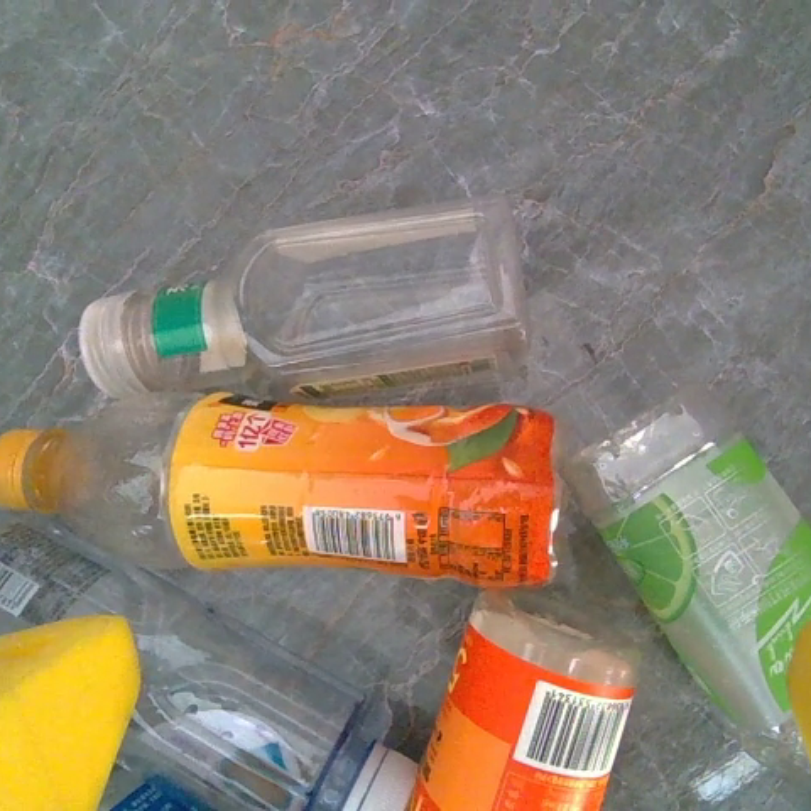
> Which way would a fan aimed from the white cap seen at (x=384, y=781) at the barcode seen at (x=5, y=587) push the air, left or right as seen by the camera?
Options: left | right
left
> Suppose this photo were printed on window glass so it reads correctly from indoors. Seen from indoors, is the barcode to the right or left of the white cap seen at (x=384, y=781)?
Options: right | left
left
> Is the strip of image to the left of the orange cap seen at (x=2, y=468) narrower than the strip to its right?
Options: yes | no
yes
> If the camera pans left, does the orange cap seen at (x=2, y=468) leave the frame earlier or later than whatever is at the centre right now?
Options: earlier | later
later
